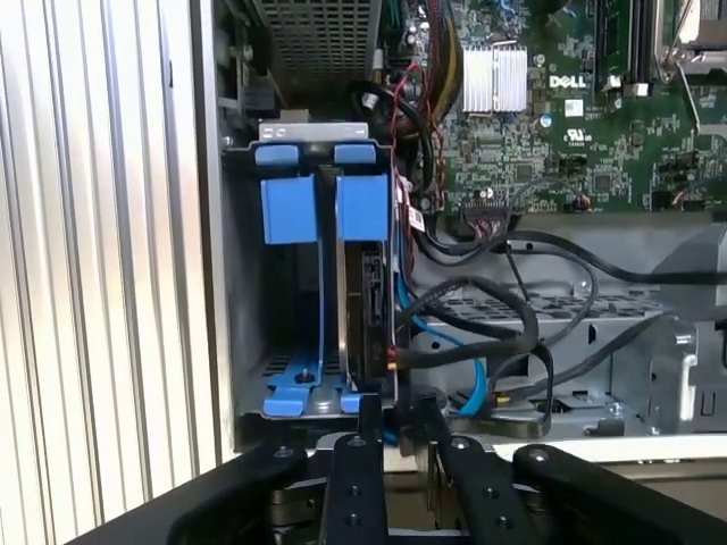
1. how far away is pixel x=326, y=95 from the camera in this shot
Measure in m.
0.302 m
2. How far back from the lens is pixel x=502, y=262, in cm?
33.3 cm
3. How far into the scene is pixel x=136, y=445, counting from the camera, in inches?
13.7 in
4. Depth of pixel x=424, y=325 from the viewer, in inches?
9.3 in
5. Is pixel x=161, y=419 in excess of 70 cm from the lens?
no
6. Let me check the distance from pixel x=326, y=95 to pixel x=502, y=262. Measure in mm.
172 mm
